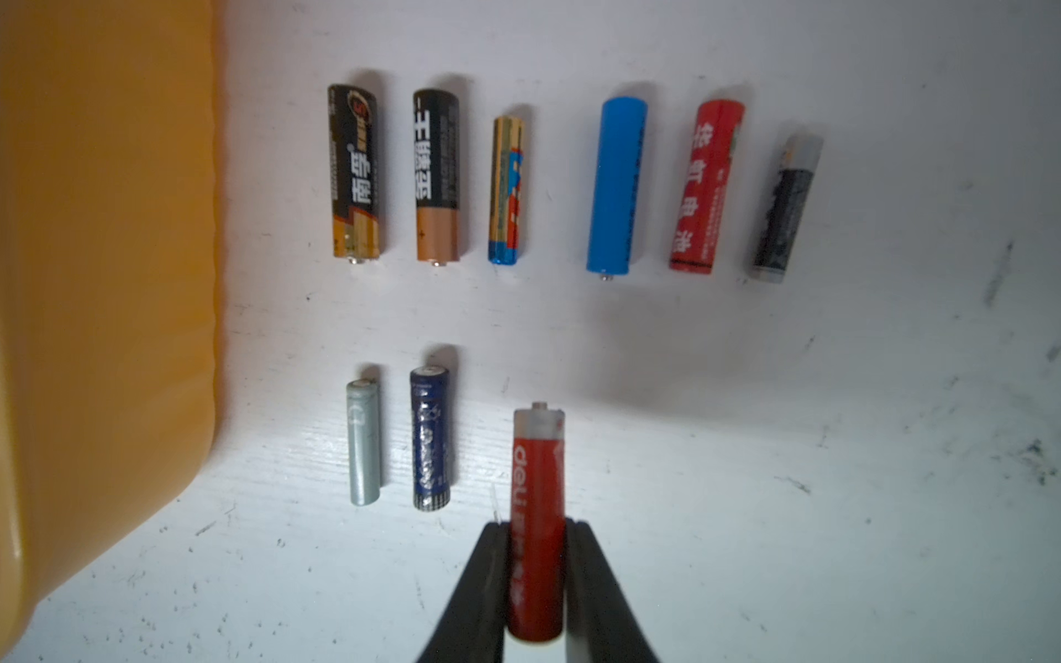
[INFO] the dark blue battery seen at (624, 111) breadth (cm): 1.3
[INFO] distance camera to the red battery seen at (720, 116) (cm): 10.7
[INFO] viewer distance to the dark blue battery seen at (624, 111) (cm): 10.8
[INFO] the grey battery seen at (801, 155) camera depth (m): 0.112
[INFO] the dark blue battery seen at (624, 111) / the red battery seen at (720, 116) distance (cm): 2.7
